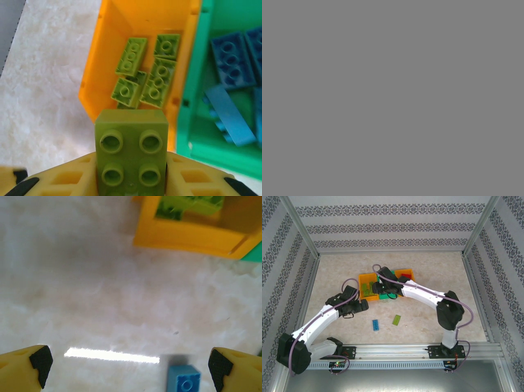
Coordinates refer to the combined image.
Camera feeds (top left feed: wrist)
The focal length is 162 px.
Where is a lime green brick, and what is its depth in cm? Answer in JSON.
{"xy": [131, 135], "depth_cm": 7.1}
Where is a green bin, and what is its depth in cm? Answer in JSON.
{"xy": [192, 102], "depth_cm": 14.3}
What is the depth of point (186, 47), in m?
0.151
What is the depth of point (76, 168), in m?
0.071
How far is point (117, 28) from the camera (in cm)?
22.6
